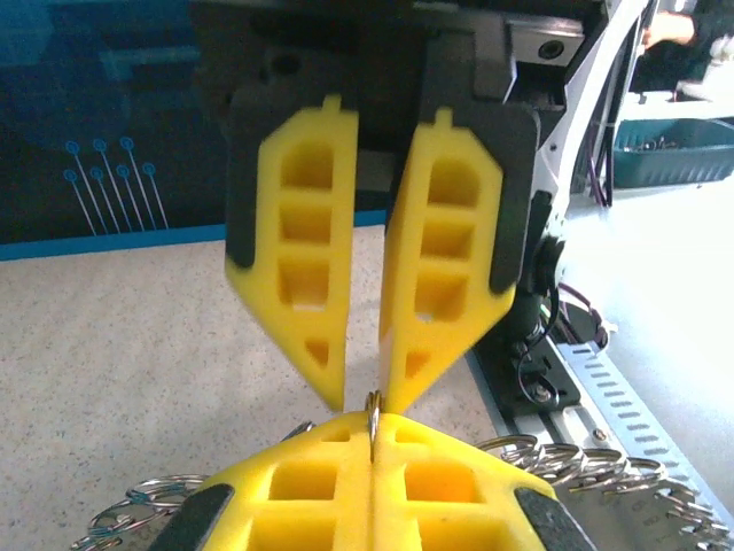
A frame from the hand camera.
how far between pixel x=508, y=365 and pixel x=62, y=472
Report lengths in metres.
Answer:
0.373 meters.
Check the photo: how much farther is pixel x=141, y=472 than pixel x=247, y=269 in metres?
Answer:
0.249 meters.
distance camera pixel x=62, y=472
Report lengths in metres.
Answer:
0.342 meters.
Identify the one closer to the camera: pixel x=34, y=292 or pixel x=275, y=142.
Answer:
Pixel x=275, y=142.
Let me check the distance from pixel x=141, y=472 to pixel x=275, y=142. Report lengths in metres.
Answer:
0.343 meters.
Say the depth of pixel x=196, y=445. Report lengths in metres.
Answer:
0.357 meters.
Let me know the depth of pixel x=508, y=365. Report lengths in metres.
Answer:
0.396 meters.
